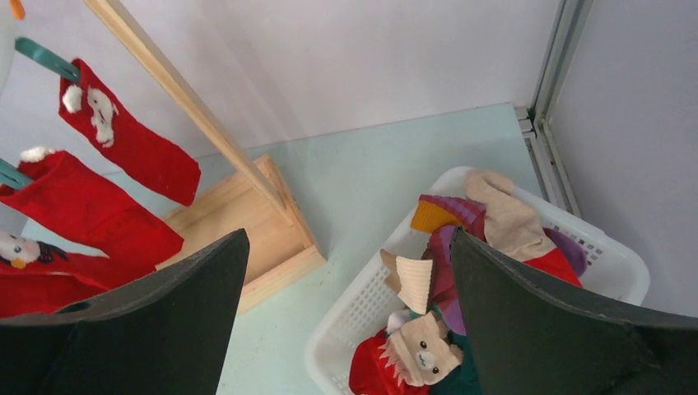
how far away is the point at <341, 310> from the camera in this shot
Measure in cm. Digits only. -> 45.1
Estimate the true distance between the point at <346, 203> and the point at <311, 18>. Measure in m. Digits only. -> 0.307
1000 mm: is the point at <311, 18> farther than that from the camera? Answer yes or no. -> No
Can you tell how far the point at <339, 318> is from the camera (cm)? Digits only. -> 45.3
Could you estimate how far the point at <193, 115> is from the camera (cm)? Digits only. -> 41.2
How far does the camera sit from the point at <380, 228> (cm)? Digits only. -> 60.9
